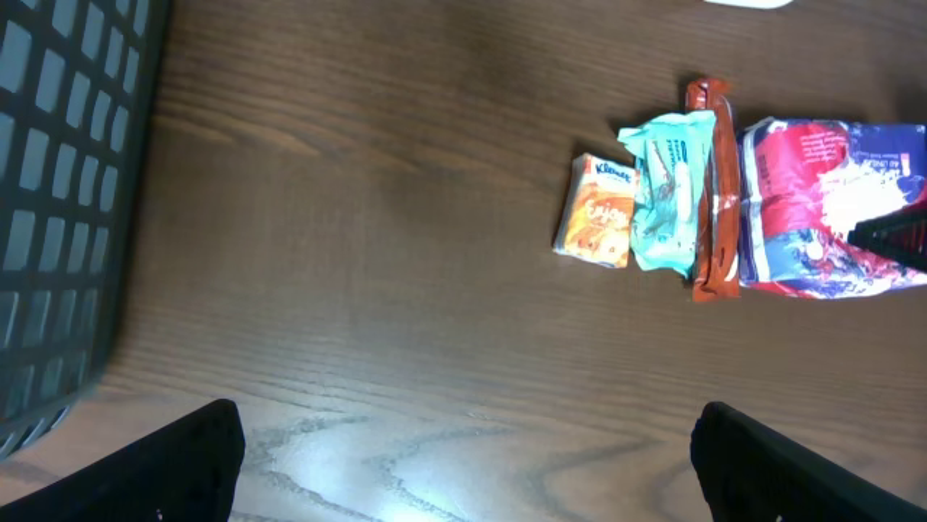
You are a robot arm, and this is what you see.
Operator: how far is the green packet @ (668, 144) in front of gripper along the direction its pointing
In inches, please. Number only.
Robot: 10.6
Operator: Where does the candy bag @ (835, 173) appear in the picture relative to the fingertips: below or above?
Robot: above
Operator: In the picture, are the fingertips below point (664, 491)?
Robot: no
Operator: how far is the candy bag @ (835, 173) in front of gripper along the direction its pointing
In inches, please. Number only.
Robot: 10.0
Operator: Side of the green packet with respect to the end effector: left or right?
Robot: right
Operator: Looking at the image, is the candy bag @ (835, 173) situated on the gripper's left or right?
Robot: right
